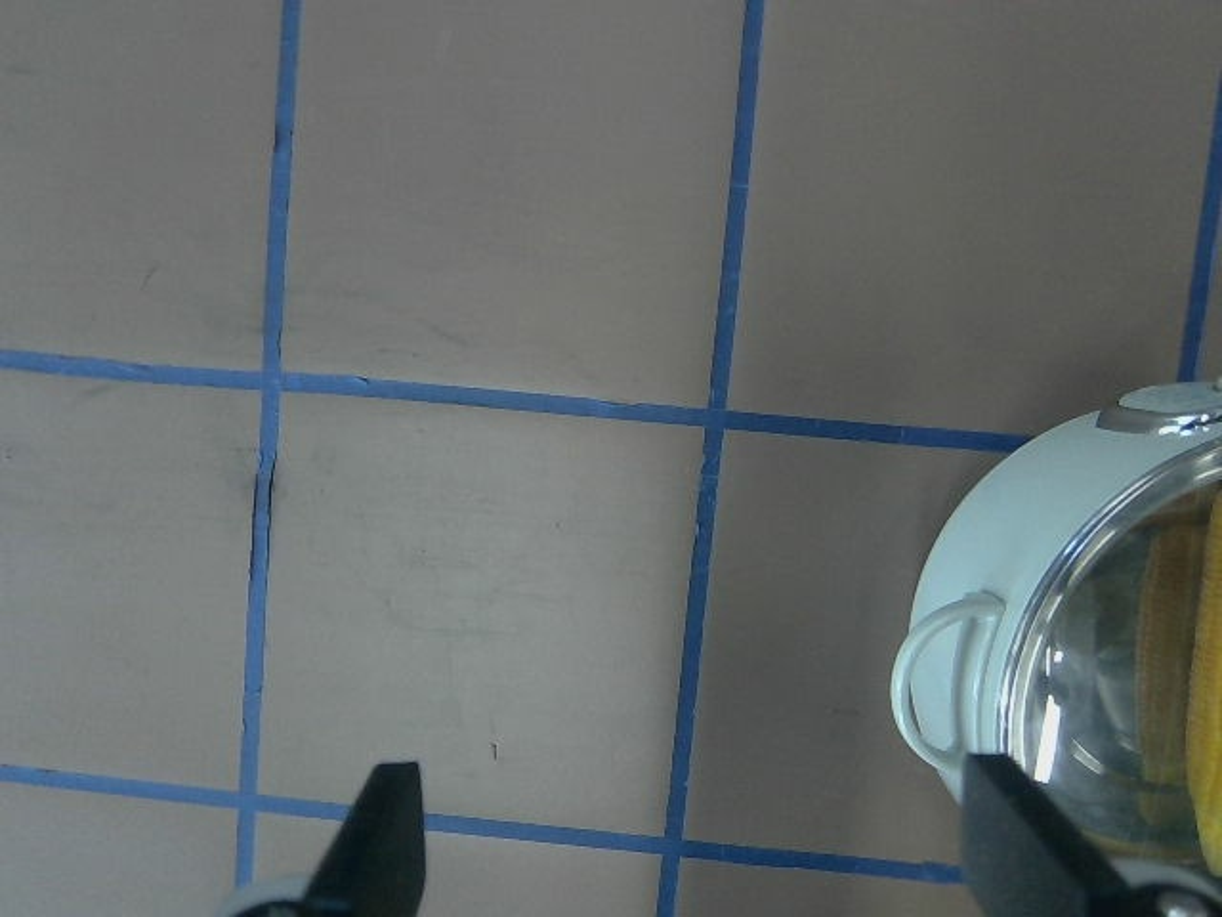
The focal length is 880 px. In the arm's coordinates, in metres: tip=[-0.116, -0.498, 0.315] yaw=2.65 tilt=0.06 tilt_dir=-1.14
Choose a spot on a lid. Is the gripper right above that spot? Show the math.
Lid: pixel (1114, 669)
Spot straight below the gripper: (668, 527)
Offset right in the image ≈ 0.219 m
Offset up in the image ≈ -0.065 m
Image right, in the arm's axes = (cos(yaw), sin(yaw)) = (cos(2.65), sin(2.65)) = (-0.882, 0.472)
Image up, in the arm's axes = (-sin(yaw), cos(yaw)) = (-0.472, -0.882)
Move = offset right * image right + offset up * image up = 0.219 * (-0.882, 0.472) + (-0.065) * (-0.472, -0.882) = (-0.162, 0.161) m
Goal = tip + move = (-0.116, -0.498) + (-0.162, 0.161) = (-0.278, -0.337) m
Distance to move = sqrt((-0.162)^2 + 0.161^2) = 0.228 m
Lined up (within 0.02 m)? 0.228 >= 0.02, so no
